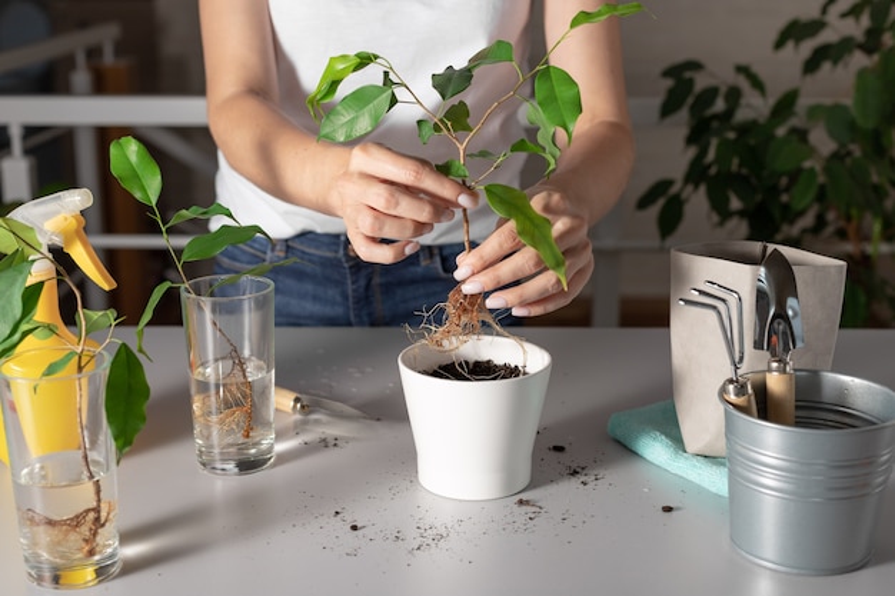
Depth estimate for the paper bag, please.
1.53 m
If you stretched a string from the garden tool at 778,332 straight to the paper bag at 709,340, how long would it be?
0.11 m
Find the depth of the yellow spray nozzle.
1.49 m
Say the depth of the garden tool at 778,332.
1.43 m
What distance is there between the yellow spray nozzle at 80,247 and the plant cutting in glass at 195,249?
0.10 m
